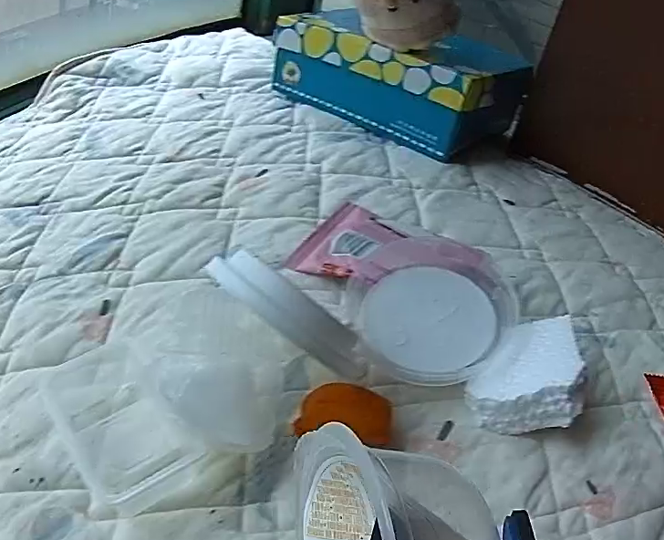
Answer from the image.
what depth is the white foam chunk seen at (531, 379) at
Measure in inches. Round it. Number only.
11
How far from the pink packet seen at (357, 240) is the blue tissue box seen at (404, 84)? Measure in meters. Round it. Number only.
0.19
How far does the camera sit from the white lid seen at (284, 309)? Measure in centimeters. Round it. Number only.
24
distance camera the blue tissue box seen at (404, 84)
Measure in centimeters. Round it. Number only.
49
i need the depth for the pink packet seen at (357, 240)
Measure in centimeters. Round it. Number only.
37
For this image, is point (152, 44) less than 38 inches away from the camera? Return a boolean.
True
